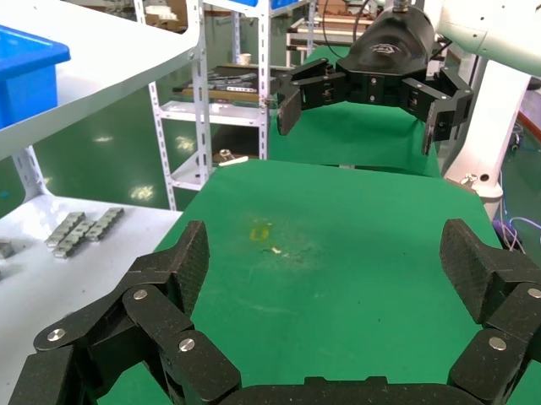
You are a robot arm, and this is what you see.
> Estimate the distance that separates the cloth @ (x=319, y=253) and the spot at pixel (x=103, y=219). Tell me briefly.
~473mm
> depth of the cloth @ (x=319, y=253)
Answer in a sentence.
The cloth @ (x=319, y=253) sits about 610mm away.
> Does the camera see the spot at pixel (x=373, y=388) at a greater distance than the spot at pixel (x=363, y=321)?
Nope.
